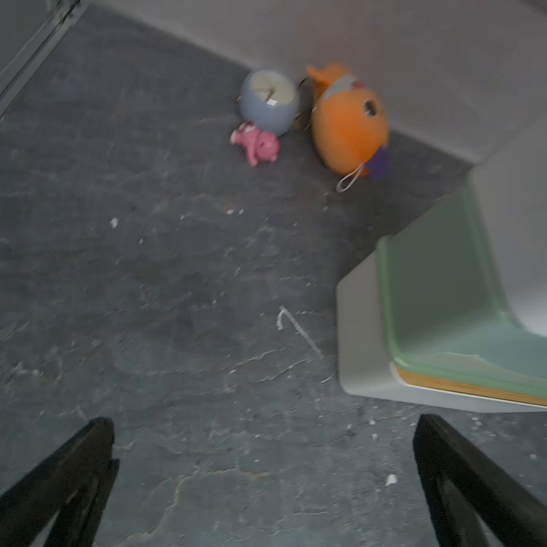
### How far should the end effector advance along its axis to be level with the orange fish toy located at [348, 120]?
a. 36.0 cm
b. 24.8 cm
a

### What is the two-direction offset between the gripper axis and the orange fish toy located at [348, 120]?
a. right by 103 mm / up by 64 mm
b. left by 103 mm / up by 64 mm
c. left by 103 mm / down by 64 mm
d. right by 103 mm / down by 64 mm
a

